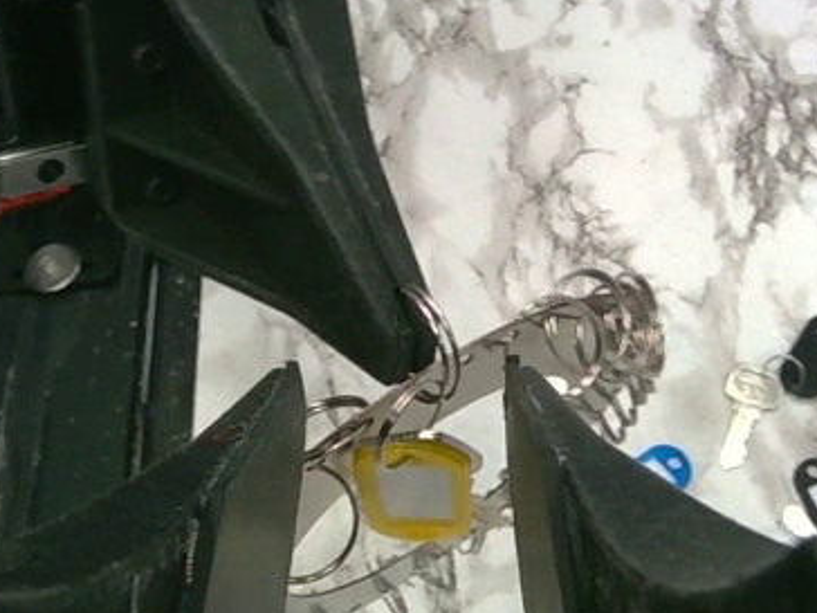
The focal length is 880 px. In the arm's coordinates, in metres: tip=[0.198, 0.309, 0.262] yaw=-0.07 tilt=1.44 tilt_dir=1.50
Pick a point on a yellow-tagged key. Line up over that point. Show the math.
Yellow-tagged key: at (416, 495)
Spot straight below the gripper: (409, 420)
Offset right in the image ≈ 0.000 m
Offset up in the image ≈ -0.011 m
Image right, in the arm's axes = (cos(yaw), sin(yaw)) = (cos(-0.07), sin(-0.07)) = (0.998, -0.070)
Image up, in the arm's axes = (-sin(yaw), cos(yaw)) = (0.070, 0.998)
Move = offset right × image right + offset up × image up = 0.000 × (0.998, -0.070) + (-0.011) × (0.070, 0.998) = (-0.001, -0.011) m
New position = tip + move = (0.198, 0.309) + (-0.001, -0.011) = (0.197, 0.298) m
Distance to move = √((-0.001)² + (-0.011)²) = 0.011 m
Lined up before moving (within 0.02 m)? 0.011 < 0.02, so yes
